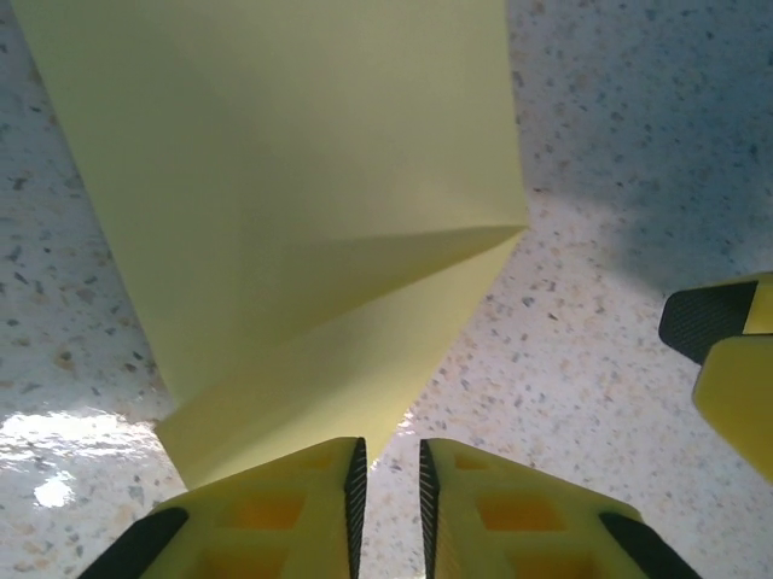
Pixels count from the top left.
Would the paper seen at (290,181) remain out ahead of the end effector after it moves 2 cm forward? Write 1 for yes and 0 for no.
1

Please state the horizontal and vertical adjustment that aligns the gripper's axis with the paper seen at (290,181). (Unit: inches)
left by 1.0 in, up by 1.8 in

